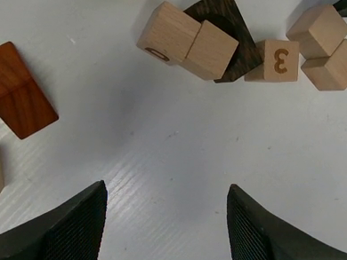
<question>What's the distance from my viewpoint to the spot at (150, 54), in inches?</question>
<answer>~10.0 in</answer>
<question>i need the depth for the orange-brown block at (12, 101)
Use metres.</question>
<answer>~0.209 m</answer>
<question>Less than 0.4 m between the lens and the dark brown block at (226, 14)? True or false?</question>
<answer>true</answer>
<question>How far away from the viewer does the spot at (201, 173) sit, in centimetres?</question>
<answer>~28.0 cm</answer>
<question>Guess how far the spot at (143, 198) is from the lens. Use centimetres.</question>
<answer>~26.6 cm</answer>
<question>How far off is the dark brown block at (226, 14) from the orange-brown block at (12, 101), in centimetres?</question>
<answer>~15.0 cm</answer>
